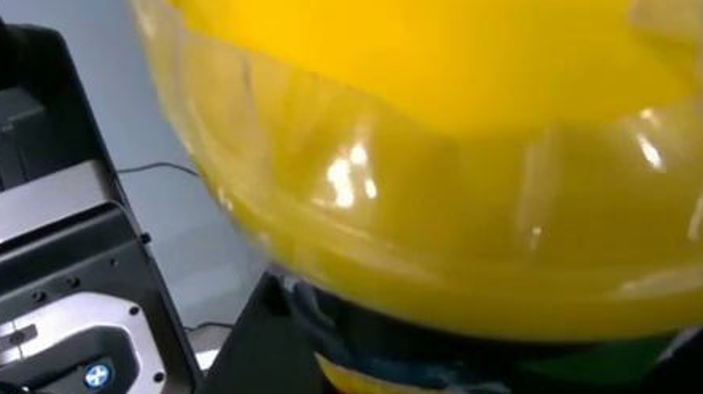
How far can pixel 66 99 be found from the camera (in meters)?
0.547

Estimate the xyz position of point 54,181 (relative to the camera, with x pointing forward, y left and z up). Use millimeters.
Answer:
(497, 261, 14)

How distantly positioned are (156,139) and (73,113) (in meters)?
0.960

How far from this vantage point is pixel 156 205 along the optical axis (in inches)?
54.58

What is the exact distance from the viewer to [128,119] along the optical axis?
4.918 ft

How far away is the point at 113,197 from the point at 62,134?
9.1 cm

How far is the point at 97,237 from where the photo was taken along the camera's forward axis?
1.592ft

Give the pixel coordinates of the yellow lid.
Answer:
[508,100]

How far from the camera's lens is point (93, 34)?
1.637 meters

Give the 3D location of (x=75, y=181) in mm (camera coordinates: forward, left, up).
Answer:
(498, 244, 14)

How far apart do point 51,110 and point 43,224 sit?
128 millimetres

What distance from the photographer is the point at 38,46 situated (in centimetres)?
57.2

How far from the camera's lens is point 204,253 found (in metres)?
1.313

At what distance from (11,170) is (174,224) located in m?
0.871

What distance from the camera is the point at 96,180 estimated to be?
19.74 inches
